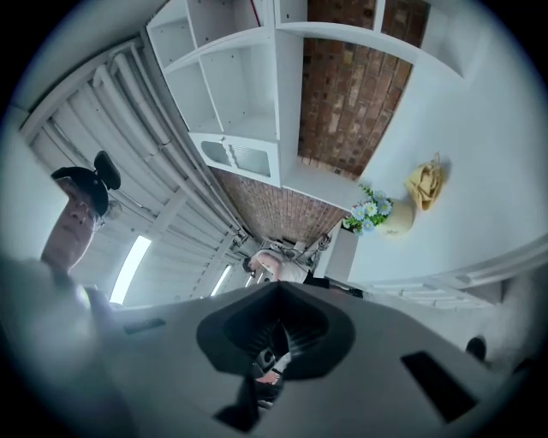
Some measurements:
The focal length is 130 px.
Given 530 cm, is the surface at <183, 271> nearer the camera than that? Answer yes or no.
Yes

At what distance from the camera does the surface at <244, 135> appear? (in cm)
55.1 cm, roughly.

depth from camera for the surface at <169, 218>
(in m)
About 1.483 m from the camera.

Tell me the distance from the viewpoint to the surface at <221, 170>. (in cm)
About 158.3 cm from the camera.

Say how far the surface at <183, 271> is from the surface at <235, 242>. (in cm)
Looks like 166.2 cm.

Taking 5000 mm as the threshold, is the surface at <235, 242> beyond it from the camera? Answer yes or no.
No

